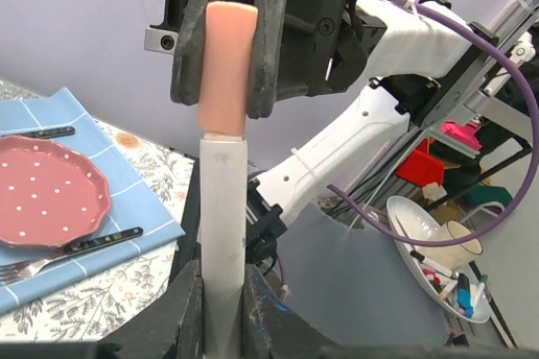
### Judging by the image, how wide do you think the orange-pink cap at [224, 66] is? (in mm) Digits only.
11

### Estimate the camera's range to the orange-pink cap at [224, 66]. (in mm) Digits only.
99

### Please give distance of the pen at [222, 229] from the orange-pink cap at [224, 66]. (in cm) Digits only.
4.2

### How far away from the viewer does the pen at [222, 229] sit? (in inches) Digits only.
4.5

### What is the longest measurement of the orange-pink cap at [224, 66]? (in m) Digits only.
0.031

